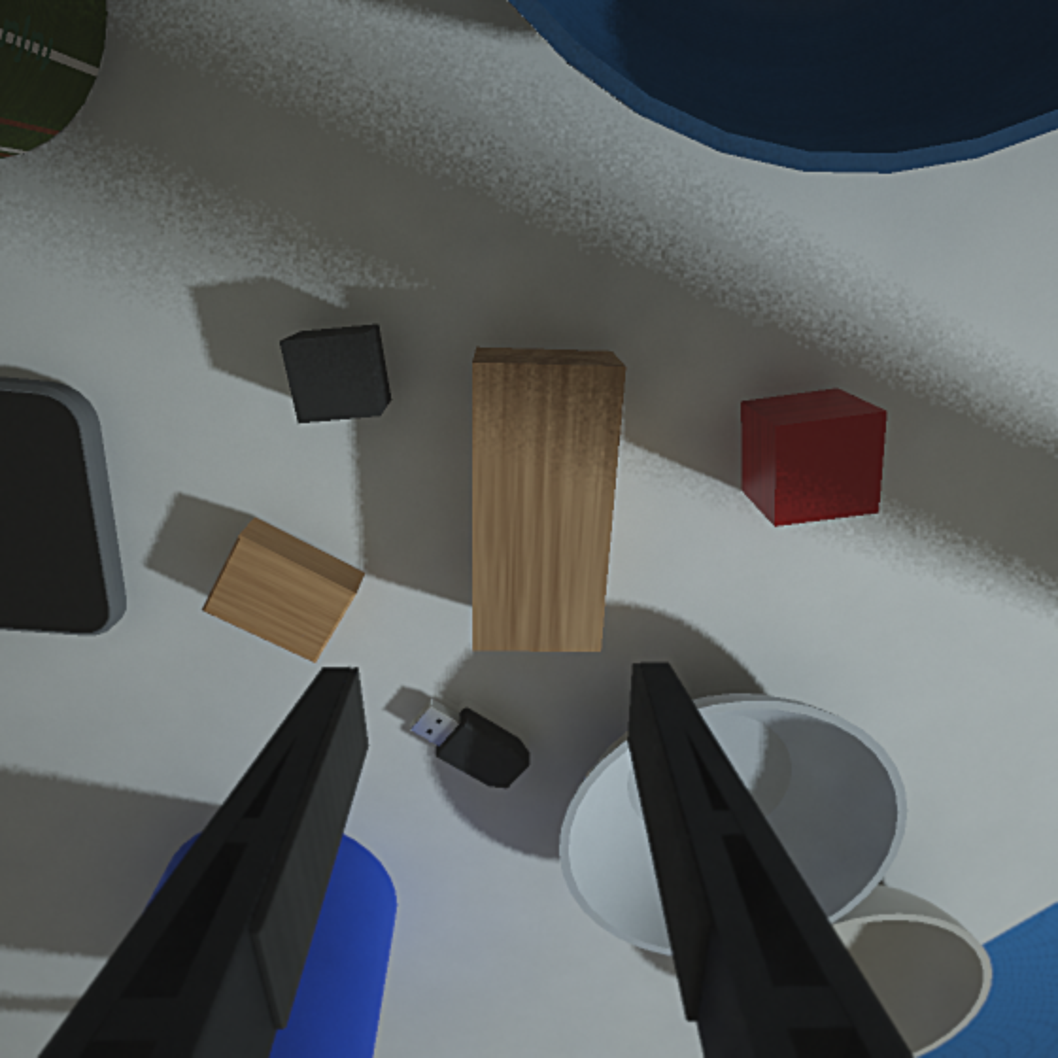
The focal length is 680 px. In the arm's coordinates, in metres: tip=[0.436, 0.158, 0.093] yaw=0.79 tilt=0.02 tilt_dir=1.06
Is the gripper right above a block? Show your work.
Block: at (543, 495)
Where the gripper would land: (501, 488)
Offset right in the image ≈ 0.011 m
Offset up in the image ≈ -0.002 m
Image right, in the arm's axes = (cos(yaw), sin(yaw)) = (cos(0.79), sin(0.79)) = (0.704, 0.710)
Image up, in the arm's axes = (-sin(yaw), cos(yaw)) = (-0.710, 0.704)
Move = offset right * image right + offset up * image up = 0.011 * (0.704, 0.710) + (-0.002) * (-0.710, 0.704) = (0.009, 0.006) m
Target = tip + move = (0.436, 0.158) + (0.009, 0.006) = (0.445, 0.164) m
Length of the move = sqrt(0.009^2 + 0.006^2) = 0.011 m
Lined up (within 0.02 m)? 0.011 < 0.02, so yes
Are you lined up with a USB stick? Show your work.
USB stick: at (473, 745)
Where the gripper would land: (501, 488)
Offset right in the image ≈ -0.012 m
Offset up in the image ≈ -0.095 m
Image right, in the arm's axes = (cos(yaw), sin(yaw)) = (cos(0.79), sin(0.79)) = (0.704, 0.710)
Image up, in the arm's axes = (-sin(yaw), cos(yaw)) = (-0.710, 0.704)
Move = offset right * image right + offset up * image up = -0.012 * (0.704, 0.710) + (-0.095) * (-0.710, 0.704) = (0.059, -0.075) m
Target = tip + move = (0.436, 0.158) + (0.059, -0.075) = (0.495, 0.083) m
Length of the move = sqrt(0.059^2 + (-0.075)^2) = 0.095 m
Lined up (within 0.02 m)? 0.095 >= 0.02, so no
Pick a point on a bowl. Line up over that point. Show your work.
Bowl: at (792, 781)
Where the gripper would land: (501, 488)
Offset right in the image ≈ 0.101 m
Offset up in the image ≈ -0.120 m
Image right, in the arm's axes = (cos(yaw), sin(yaw)) = (cos(0.79), sin(0.79)) = (0.704, 0.710)
Image up, in the arm's axes = (-sin(yaw), cos(yaw)) = (-0.710, 0.704)
Move = offset right * image right + offset up * image up = 0.101 * (0.704, 0.710) + (-0.120) * (-0.710, 0.704) = (0.156, -0.013) m
Target = tip + move = (0.436, 0.158) + (0.156, -0.013) = (0.592, 0.145) m
Length of the move = sqrt(0.156^2 + (-0.013)^2) = 0.157 m
Lined up already (within 0.02 m)? 0.157 >= 0.02, so no
